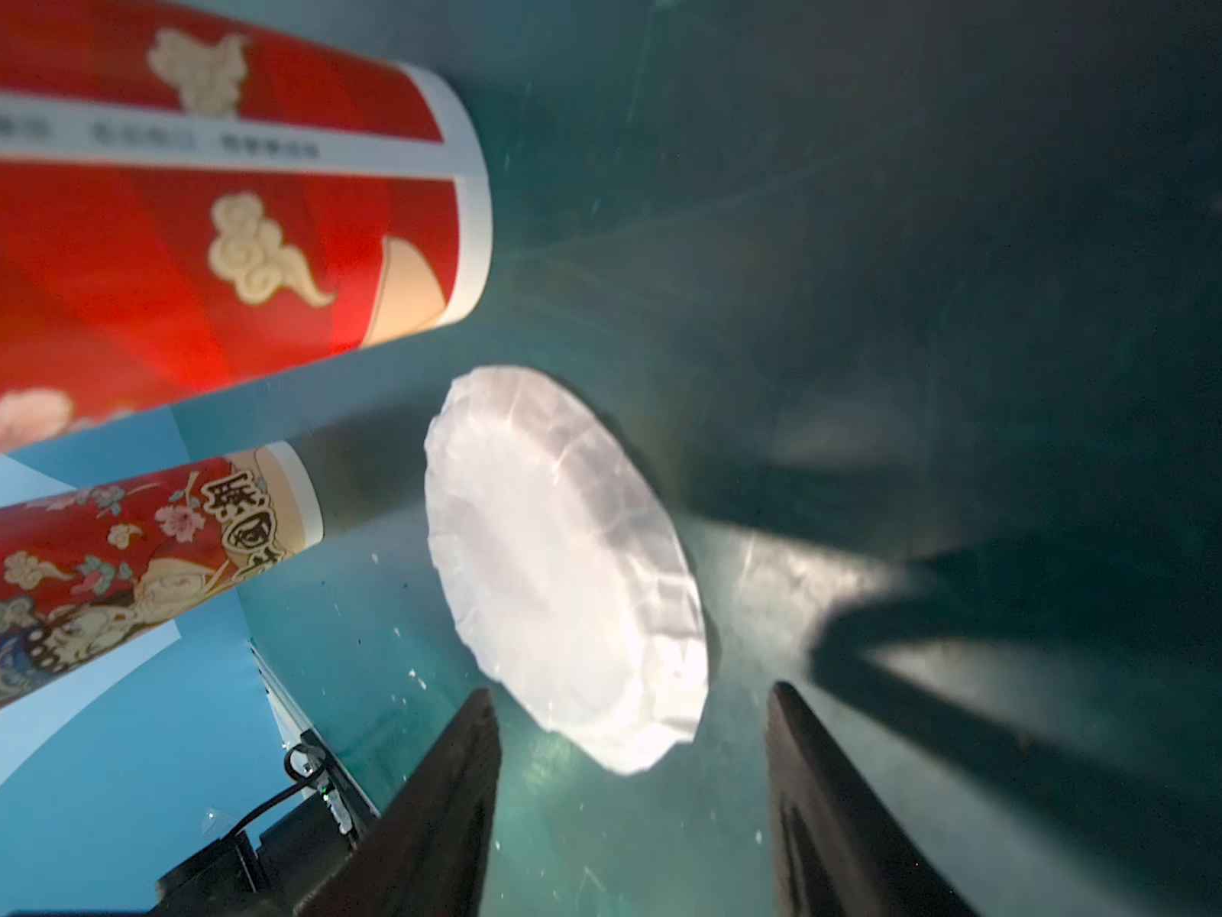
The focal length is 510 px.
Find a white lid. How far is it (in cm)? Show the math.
Pixel: (555, 545)
Edges: (448, 395), (672, 745)
Apparent size = √((672 - 448)² + (745 - 395)²) = 416 px
Real size ≈ 10.4 cm
Depth = focal length × real size / apparent size = 510 × 10.4 / 416 = 12.8 cm
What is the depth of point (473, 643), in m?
0.17
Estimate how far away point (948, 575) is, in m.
0.08
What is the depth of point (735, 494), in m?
0.10
